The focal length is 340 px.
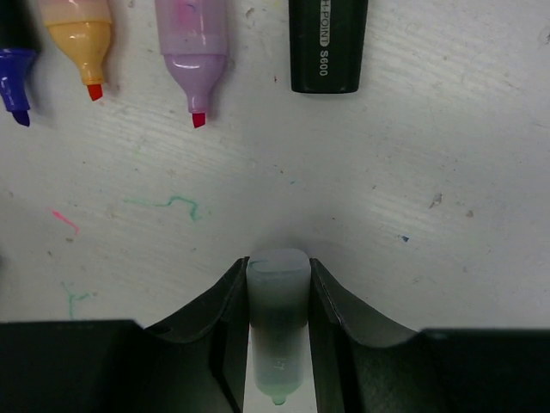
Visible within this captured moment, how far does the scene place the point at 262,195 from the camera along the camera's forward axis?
145mm

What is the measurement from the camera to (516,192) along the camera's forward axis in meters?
0.132

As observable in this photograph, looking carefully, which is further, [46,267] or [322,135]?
[46,267]

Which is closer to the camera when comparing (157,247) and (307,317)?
(307,317)

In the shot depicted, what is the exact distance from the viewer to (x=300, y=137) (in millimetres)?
134

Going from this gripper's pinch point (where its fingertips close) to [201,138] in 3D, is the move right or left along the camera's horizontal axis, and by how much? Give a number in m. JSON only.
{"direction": "left", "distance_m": 0.032}

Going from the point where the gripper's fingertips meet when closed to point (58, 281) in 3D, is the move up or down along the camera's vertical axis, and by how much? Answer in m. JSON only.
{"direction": "down", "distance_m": 0.019}

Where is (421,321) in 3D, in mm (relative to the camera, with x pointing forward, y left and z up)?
(159, -66, -52)

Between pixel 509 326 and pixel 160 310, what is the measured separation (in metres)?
0.170

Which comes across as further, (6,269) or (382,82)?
(6,269)

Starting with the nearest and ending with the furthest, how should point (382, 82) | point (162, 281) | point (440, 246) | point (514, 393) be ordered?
point (514, 393) < point (382, 82) < point (440, 246) < point (162, 281)

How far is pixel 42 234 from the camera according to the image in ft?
0.542

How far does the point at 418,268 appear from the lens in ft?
0.489

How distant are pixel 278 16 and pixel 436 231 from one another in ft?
0.342

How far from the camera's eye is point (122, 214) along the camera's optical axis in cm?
15.6

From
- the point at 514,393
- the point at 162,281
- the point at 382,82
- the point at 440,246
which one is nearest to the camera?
the point at 514,393

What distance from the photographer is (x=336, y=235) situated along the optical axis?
0.148 m

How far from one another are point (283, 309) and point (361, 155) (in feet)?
0.219

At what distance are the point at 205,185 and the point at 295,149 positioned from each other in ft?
0.137

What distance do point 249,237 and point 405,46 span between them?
0.318ft

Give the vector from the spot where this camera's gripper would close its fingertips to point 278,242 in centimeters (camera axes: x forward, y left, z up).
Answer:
(0.3, 0.0, 0.4)

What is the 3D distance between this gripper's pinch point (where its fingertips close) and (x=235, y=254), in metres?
0.021

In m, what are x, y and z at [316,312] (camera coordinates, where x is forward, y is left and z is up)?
(0.103, -0.011, -0.031)

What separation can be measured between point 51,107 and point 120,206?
49mm

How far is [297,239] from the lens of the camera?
0.494 ft

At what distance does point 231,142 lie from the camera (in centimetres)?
13.8

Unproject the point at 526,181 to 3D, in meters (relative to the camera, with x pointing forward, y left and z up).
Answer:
(0.130, -0.095, 0.012)
